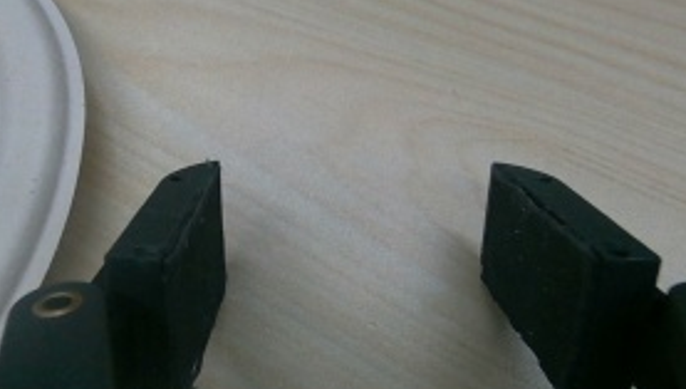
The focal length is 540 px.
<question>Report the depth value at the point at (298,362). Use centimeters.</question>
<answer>Roughly 10.1 centimeters from the viewpoint.</answer>
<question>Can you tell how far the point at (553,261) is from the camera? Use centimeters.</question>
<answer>Approximately 7.4 centimeters.</answer>
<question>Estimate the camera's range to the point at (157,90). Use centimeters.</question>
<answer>12.9 centimeters or so.</answer>
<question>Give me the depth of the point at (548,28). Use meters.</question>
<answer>0.145 meters, roughly.</answer>
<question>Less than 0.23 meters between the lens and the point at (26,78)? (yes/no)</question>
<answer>Yes.</answer>
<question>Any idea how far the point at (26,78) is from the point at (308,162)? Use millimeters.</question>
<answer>Roughly 67 millimeters in a straight line.</answer>
